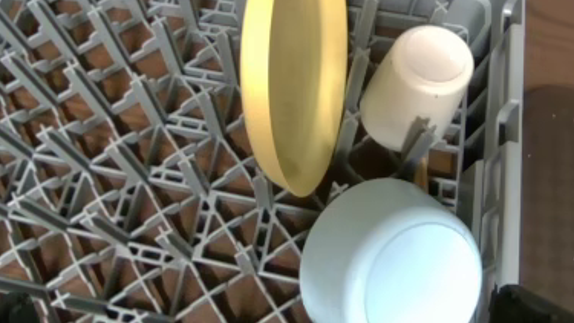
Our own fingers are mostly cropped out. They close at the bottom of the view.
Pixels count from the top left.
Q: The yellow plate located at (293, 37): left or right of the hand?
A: Confirmed: right.
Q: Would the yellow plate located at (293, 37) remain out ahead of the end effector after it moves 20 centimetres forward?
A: Yes
